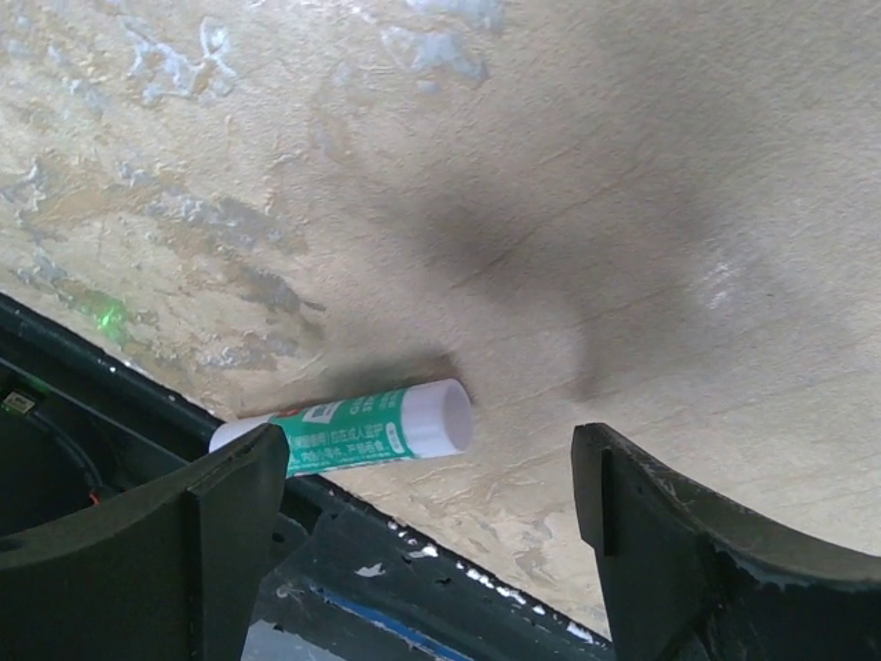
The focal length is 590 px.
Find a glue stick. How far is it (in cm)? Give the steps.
Position in the image: (358, 430)
Edge pixels: (335, 401), (346, 468)
Span in pixels = √((346 - 335)² + (468 - 401)²) = 68 px
Physical span ≈ 1.9 cm
Depth = focal length · physical span / span in pixels = 590 · 1.9 / 68 = 16.5 cm
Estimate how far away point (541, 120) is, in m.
0.11
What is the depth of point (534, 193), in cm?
12.3
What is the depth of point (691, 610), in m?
0.08
